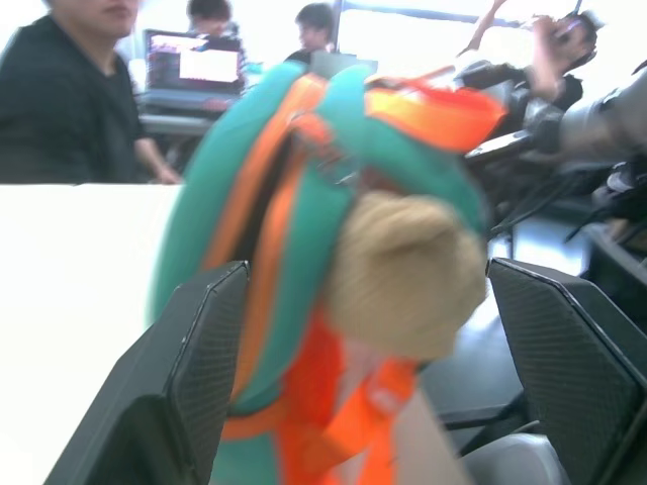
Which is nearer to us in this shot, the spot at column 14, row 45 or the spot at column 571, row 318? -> spot at column 571, row 318
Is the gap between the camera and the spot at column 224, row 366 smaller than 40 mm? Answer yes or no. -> No.
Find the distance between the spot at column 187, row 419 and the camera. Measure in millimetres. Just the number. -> 61
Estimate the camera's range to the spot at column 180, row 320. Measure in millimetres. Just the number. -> 69
